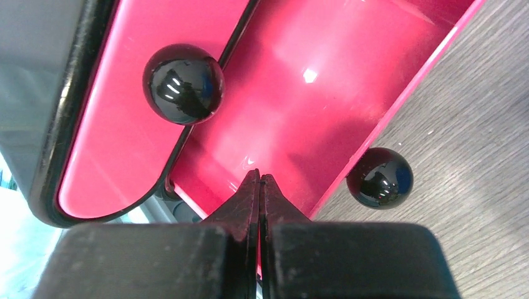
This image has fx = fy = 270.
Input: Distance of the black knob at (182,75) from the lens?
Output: 9.5 centimetres
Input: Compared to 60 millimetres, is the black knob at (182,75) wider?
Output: no
